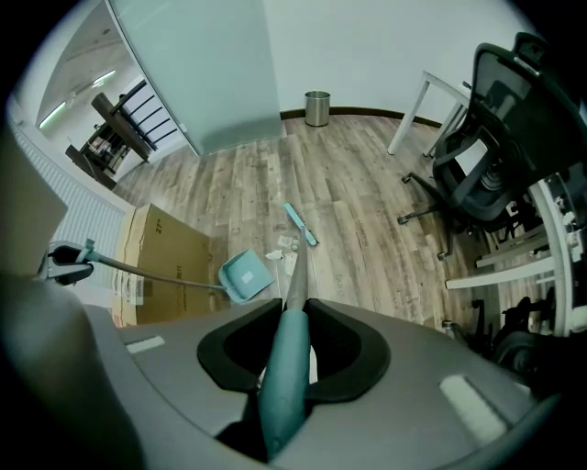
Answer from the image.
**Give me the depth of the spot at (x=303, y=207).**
~33.5 inches

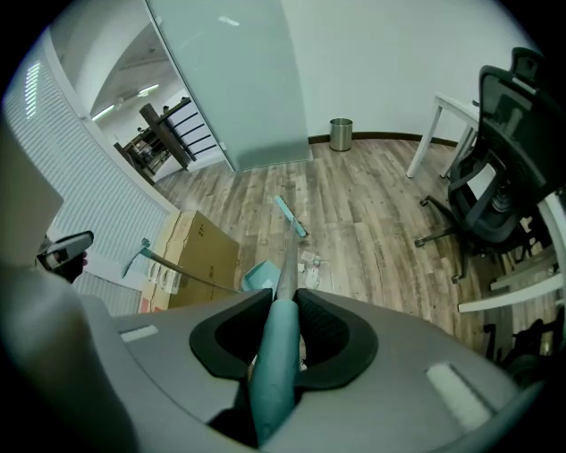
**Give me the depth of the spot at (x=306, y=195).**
~42.0 inches

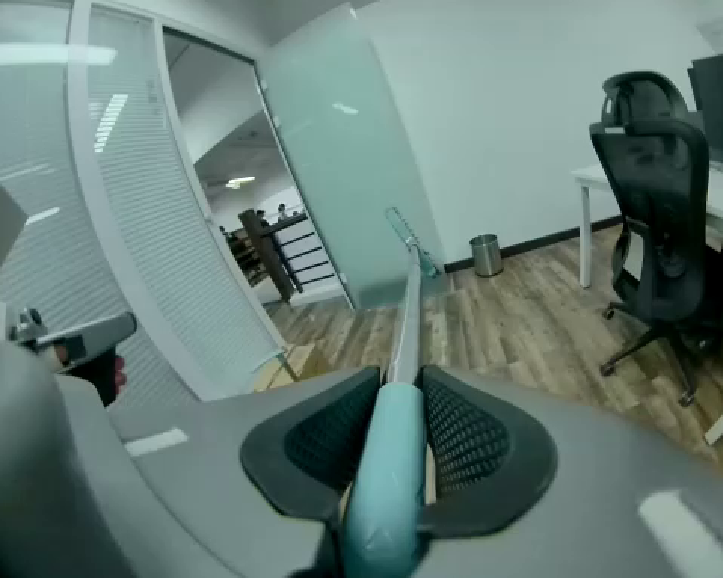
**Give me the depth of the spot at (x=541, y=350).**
~36.7 inches

